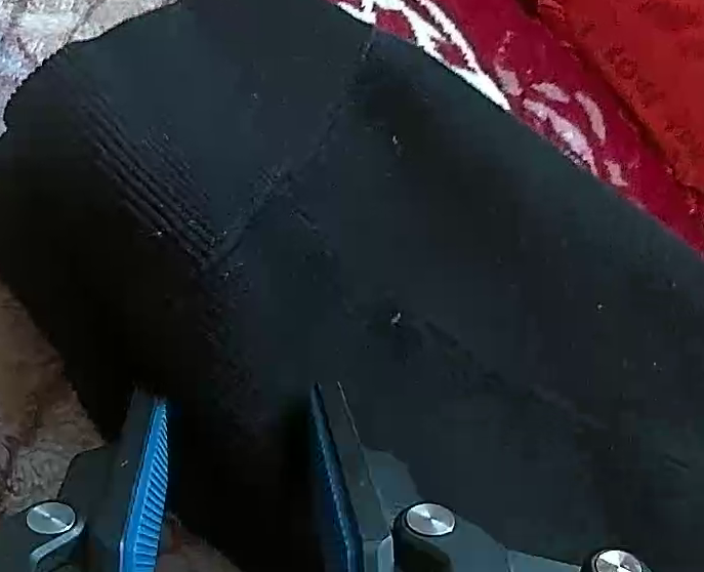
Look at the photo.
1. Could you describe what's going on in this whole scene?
A large piece of black clothing with visible seams and a ribbed section fills most of the view. It lies over soft-looking fabrics, including a crimson one with a white pattern, a brownish one and a bright red one in the corner. A gripper with blue-lined fingers reaches in from the bottom.
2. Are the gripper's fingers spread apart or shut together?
Open, with a gap between them
3. The spot at x=202, y=167 and the spot at x=120, y=5: how much farther off is the second one? Roughly is fine.
about 5 cm
4. What distance separates the black pants at x=345, y=219 from the camera? Roughly is fine.
about 14 cm
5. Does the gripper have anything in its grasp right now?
No, it doesn't appear to be grasping anything, though dark fabric lies just in front of it.
